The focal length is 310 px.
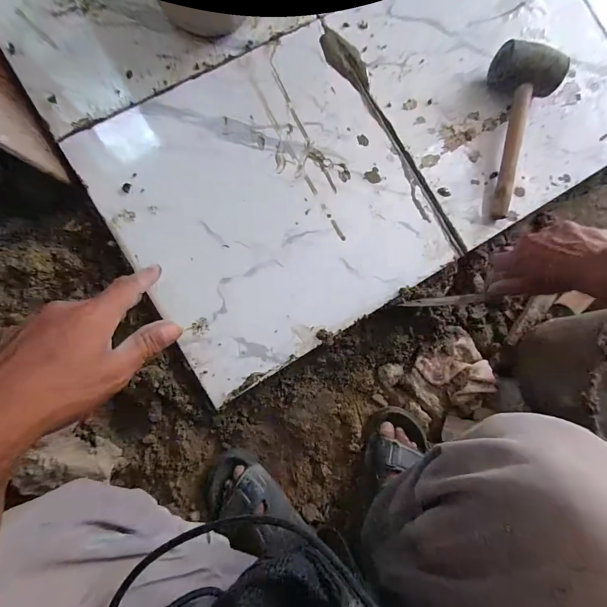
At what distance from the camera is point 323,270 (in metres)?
0.54

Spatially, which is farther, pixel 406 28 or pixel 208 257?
pixel 406 28

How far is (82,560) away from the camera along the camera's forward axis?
0.751ft

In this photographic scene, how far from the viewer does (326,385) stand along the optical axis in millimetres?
543

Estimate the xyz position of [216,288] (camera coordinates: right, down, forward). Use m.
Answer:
(-0.142, -0.024, 0.511)

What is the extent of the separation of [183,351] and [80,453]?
7.94 inches

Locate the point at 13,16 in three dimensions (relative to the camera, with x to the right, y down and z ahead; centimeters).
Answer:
(-47.6, -47.1, 51.6)

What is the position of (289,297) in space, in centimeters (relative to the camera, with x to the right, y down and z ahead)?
(-2.3, -1.0, 52.5)

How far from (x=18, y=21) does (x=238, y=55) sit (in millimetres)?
356

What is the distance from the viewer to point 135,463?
0.50m

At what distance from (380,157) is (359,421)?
466 mm

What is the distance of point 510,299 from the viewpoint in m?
0.59

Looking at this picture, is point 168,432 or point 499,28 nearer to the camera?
point 168,432

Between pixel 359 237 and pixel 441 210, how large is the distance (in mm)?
161

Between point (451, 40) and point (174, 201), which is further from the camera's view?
point (451, 40)

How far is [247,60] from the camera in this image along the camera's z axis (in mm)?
549

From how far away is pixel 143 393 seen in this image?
49.4 centimetres

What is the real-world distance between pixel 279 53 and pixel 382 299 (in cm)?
47.1

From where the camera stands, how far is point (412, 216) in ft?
1.83

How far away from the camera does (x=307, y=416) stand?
53.8cm

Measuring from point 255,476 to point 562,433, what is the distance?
1.394 feet
